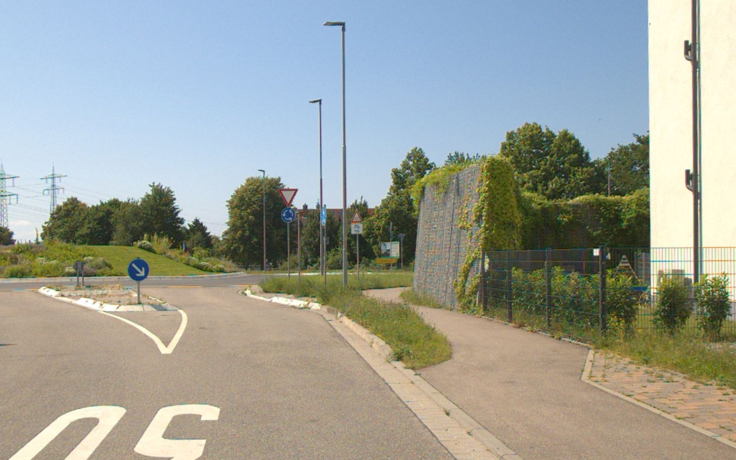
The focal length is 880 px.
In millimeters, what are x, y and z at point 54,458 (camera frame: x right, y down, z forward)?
(-2420, 1680, 6619)

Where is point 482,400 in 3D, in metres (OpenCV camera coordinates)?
(1.19, 1.69, 9.15)

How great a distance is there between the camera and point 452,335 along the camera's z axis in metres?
15.6

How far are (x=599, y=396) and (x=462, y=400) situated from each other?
5.01 ft

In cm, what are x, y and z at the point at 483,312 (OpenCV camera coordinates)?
(275, 188, 2107)

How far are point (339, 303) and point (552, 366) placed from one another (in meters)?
11.6

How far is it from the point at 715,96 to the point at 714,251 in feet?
10.4

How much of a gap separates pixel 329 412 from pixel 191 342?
680 cm

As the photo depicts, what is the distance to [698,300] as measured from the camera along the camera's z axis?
1452 cm

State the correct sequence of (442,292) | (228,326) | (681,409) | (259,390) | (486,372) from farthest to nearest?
(442,292)
(228,326)
(486,372)
(259,390)
(681,409)

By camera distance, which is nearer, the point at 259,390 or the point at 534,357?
the point at 259,390

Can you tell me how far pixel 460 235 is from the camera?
80.1 feet

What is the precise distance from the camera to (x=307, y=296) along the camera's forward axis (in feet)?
92.0

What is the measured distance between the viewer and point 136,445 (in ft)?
23.0

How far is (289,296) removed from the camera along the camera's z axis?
28.8 meters

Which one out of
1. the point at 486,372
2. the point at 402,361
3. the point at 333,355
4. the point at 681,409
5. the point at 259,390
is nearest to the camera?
the point at 681,409

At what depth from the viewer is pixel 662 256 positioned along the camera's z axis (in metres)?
21.9

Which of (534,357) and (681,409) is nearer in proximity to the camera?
(681,409)

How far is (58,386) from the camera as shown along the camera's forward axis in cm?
1029

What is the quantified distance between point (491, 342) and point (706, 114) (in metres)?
8.41

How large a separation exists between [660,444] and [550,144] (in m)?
71.7

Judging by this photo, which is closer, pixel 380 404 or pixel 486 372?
pixel 380 404

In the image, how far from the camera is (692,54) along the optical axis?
20382 millimetres
